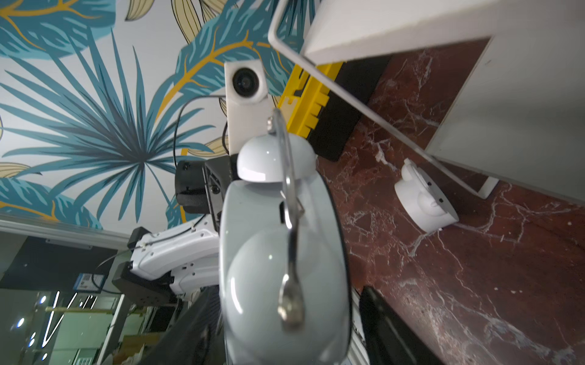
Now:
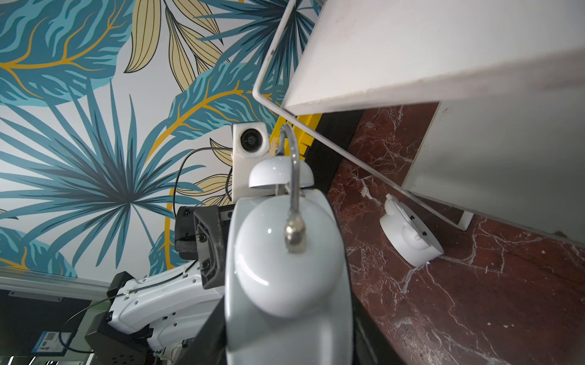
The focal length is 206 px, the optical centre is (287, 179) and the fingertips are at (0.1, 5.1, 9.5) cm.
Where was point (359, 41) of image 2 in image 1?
out of view
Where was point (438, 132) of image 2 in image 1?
[476, 87]
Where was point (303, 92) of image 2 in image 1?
[328, 34]
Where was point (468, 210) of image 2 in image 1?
[494, 176]
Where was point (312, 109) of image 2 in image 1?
[333, 55]
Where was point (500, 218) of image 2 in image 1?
[529, 184]
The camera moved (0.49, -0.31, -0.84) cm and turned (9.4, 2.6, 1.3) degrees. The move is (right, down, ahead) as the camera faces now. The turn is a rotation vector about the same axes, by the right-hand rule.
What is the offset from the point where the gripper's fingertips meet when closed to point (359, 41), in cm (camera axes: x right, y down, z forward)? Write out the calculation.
Same point in image 1: out of view, so can't triangulate
Depth by eye: about 9.9 cm
Right of the camera: about 3.5 cm
Down from the camera: about -6.3 cm
From the fingertips = (right, down, depth) - fingertips = (3.5, -6.3, 9.9) - (0.1, 5.1, 9.5) = (3.4, -11.4, 0.4) cm
Would the fingertips close on that exact spot? no
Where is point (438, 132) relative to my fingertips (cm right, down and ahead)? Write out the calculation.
Same point in image 1: (476, 87)
Lens distortion: small
Corrected for the turn = (476, 87) rotated by (-9.4, -2.6, -1.3) degrees = (448, 124)
Parallax in x = 448 - 438 = 10 px
Pixels from centre = 448 - 287 = 161 px
Depth = (focal length * move right - pixels from centre * move ahead) / parallax = (206 * 0.49 - 161 * (-0.84)) / 10 = (100.94 - (-135.24)) / 10 = 236.18 / 10 = 23.6 cm
Right of the camera: about 17.4 cm
Down from the camera: about -5.1 cm
From the fingertips = (right, down, depth) - fingertips = (17.4, -5.1, 23.6) - (0.1, 5.1, 9.5) = (17.3, -10.2, 14.1) cm
Would the fingertips close on that exact spot? no
